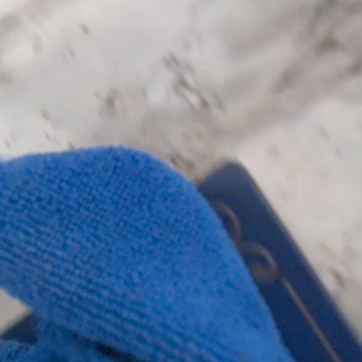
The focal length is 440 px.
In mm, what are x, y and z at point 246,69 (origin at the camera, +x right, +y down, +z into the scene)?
(13, -22, 105)

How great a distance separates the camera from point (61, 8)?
0.369 ft

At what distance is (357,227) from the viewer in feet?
0.330

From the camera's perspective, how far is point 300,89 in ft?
0.339

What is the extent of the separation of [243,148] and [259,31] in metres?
0.024

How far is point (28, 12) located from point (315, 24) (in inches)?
2.69

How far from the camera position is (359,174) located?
0.101 metres

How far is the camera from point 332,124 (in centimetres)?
10.2

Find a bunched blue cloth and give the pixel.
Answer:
(115, 273)

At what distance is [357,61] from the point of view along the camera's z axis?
10.2 cm

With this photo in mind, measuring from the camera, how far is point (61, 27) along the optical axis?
112 millimetres

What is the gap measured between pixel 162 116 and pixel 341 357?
0.197ft

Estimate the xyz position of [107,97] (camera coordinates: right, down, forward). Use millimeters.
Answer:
(-19, -19, 110)

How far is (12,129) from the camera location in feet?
0.375
